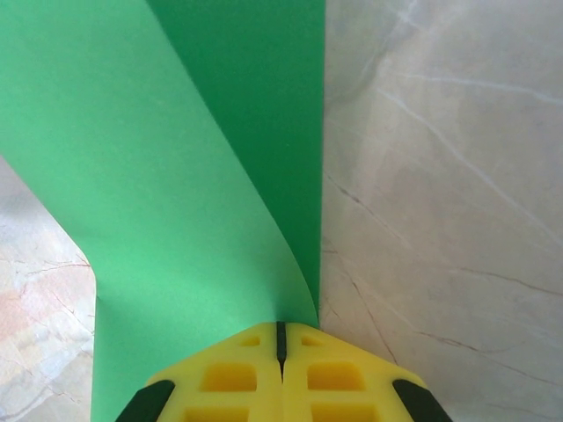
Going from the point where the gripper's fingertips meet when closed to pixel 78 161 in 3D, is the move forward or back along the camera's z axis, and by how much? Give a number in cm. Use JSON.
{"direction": "forward", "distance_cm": 1.8}

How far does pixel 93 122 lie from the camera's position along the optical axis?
98 millimetres

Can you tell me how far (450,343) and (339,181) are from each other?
40 millimetres

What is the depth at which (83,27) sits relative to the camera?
84 mm

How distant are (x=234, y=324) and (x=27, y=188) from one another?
11.2cm

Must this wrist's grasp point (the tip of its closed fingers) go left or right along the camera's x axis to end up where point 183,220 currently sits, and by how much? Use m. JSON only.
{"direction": "left", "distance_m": 0.028}

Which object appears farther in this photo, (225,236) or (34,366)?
(34,366)

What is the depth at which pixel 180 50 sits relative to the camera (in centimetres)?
7.6

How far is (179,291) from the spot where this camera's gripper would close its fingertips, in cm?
3.8

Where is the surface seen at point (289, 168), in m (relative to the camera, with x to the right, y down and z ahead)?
(0.003, -0.009, 0.074)

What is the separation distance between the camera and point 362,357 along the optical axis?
0.233ft

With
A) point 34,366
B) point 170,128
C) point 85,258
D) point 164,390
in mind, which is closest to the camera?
point 164,390

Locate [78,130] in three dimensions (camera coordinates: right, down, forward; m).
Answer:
(-0.060, -0.025, 0.103)

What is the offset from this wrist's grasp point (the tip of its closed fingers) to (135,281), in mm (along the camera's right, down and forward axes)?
(-51, -11, 28)

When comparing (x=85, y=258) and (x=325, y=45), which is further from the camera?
(x=85, y=258)

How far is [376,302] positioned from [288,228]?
0.083ft

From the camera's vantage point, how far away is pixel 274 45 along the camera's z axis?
0.218 feet

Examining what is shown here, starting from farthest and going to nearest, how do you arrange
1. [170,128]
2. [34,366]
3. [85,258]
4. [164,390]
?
[34,366] → [85,258] → [170,128] → [164,390]

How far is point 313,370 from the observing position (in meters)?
0.07

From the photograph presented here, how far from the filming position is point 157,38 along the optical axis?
0.255 feet

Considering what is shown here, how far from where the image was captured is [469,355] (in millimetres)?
69

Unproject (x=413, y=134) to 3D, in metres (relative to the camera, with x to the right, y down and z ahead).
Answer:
(0.024, -0.014, 0.061)

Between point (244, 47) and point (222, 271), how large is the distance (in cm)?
5.7

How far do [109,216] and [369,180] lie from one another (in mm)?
88

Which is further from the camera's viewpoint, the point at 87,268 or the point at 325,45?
the point at 87,268

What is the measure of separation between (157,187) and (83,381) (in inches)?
5.80

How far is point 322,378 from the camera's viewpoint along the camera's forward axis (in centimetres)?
7.2
